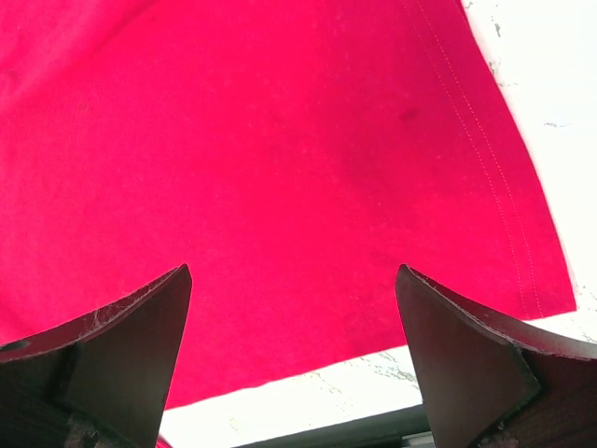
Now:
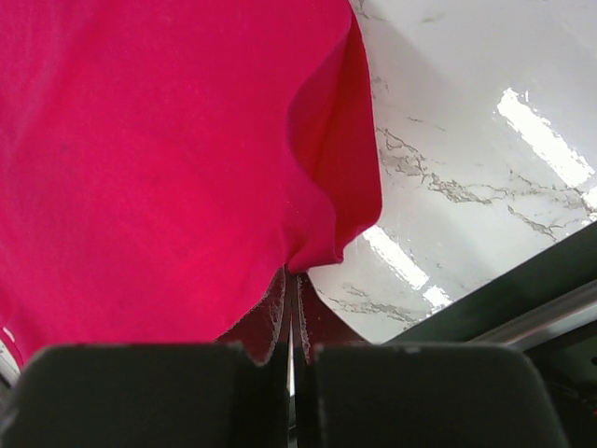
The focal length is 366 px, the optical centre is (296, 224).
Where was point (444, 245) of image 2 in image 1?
hidden
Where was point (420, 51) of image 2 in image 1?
[532, 151]
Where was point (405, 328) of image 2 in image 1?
hidden
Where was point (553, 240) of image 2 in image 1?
out of view
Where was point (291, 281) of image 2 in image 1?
on the gripper
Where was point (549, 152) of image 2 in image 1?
out of view
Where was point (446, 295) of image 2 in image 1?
hidden
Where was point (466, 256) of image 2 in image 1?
hidden
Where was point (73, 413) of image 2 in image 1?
on the gripper
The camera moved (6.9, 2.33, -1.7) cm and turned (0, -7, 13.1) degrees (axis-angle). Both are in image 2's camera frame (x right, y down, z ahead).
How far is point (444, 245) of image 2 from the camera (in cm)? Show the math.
In image 1: hidden, so can't triangulate
Estimated depth ≈ 22.2 cm
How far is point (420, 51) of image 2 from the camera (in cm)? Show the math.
In image 1: (532, 151)
Lens distortion: small
Corrected for the turn = (532, 151) rotated by (0, 7, -13.1) degrees = (575, 83)
Disparity in x = 575 - 420 = 155 px
Pixels from centre = 575 - 296 = 279 px
Depth = (focal length · move right - pixels from centre · move ahead) / disparity = (366 · 6.9 - 279 · (-1.7)) / 155 = (2525.4 - (-474.3)) / 155 = 2999.7 / 155 = 19.4 cm
